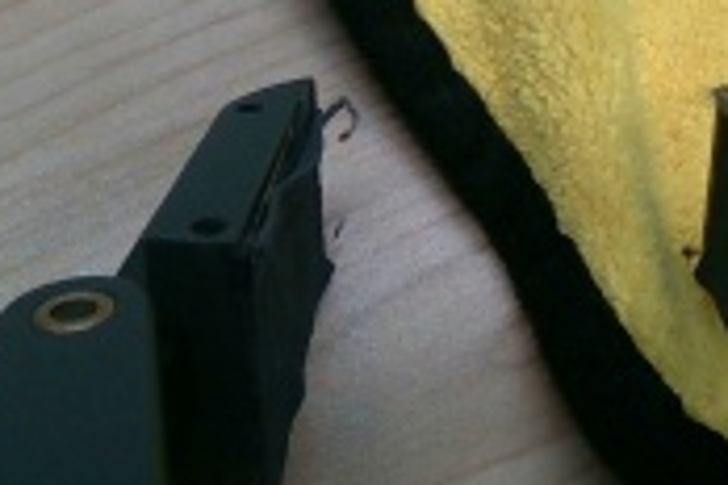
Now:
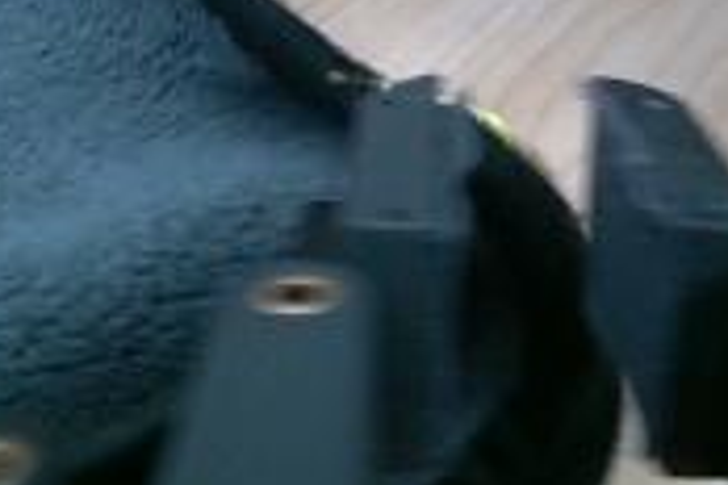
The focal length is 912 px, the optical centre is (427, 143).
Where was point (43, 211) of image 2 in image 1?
out of view
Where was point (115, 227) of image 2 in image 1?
out of view
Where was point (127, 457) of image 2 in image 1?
on the gripper
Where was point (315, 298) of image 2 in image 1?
on the gripper
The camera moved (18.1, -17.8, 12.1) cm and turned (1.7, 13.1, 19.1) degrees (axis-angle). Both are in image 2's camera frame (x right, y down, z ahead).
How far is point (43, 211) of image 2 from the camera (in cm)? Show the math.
Match in image 1: out of view, so can't triangulate
Depth by eye ≈ 11.2 cm
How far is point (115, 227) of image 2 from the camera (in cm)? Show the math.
Match in image 1: out of view, so can't triangulate
Depth by eye ≈ 10.8 cm
